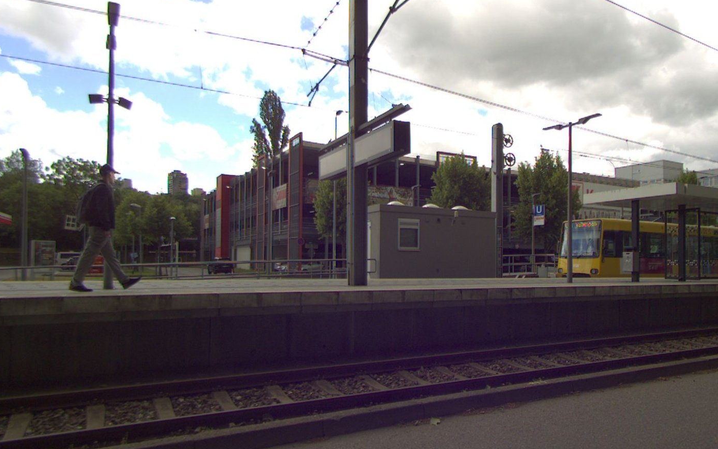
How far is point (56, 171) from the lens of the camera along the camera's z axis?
8263 cm

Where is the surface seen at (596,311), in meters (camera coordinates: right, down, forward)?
(5.58, 1.95, 11.52)

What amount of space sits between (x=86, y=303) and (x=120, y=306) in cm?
37

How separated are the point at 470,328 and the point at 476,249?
33.3 ft

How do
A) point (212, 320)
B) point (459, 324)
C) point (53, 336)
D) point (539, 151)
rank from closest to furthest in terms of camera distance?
point (53, 336) < point (212, 320) < point (459, 324) < point (539, 151)

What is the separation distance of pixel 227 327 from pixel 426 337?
3.64m

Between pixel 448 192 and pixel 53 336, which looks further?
pixel 448 192

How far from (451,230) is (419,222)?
4.86 feet

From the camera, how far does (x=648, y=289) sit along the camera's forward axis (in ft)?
37.5

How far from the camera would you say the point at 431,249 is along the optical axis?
18627mm

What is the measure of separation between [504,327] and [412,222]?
8511 mm

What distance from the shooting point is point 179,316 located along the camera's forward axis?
7.35 metres

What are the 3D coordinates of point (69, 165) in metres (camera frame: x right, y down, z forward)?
(-45.43, -8.92, 82.81)

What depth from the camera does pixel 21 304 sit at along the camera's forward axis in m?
5.96

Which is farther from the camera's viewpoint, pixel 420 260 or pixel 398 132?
pixel 420 260

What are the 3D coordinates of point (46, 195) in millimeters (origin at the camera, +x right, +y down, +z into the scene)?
(-44790, -3914, 75618)

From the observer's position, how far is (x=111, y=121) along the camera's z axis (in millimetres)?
8740

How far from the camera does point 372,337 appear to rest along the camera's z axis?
8762 millimetres

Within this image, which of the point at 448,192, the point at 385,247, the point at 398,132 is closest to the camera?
the point at 398,132

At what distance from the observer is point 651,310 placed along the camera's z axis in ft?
41.3

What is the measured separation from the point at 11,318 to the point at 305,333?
3899 millimetres

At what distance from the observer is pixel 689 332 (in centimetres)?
1088

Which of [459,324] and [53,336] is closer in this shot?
[53,336]
